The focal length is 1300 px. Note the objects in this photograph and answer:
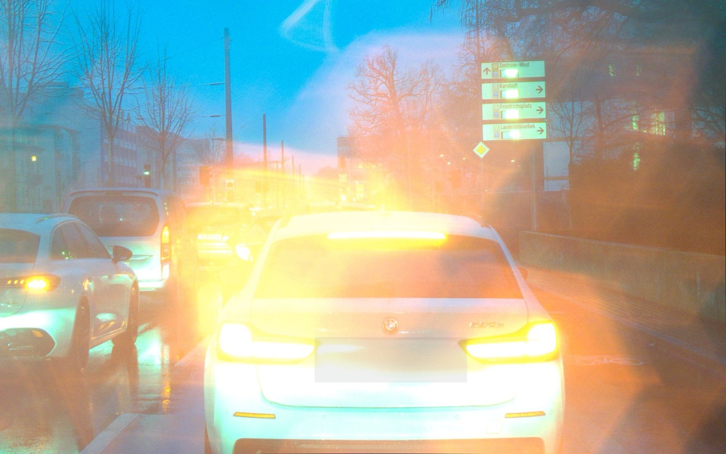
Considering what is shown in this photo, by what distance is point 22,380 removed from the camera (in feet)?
34.5

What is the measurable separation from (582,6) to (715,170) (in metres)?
9.16

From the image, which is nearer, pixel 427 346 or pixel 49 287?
pixel 427 346

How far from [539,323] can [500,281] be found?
260 millimetres

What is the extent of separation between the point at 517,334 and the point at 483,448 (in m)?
0.53

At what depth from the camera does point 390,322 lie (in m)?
5.88

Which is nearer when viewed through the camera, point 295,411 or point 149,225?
point 295,411

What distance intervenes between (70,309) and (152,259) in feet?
25.6

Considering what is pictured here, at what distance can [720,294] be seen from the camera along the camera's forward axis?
15.7 m

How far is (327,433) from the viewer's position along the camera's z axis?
19.1 feet

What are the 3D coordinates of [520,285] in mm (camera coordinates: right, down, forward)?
(734, 287, 5953)

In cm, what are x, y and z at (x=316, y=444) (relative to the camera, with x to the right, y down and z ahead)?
(-20, 99, 582)

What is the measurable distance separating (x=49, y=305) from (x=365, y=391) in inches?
212

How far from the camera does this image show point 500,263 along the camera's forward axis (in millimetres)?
5964

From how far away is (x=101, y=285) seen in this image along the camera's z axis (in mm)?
11809

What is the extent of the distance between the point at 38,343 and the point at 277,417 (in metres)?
5.27

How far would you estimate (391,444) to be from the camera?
19.1ft

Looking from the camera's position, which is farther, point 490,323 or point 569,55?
point 569,55

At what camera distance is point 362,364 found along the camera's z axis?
5902mm

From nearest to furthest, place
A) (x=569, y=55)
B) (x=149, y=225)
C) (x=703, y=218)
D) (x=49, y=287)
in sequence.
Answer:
(x=49, y=287) < (x=149, y=225) < (x=703, y=218) < (x=569, y=55)

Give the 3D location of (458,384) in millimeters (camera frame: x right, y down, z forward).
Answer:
(445, 730, 5881)

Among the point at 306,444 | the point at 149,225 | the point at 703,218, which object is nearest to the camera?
the point at 306,444

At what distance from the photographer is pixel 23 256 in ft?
34.8
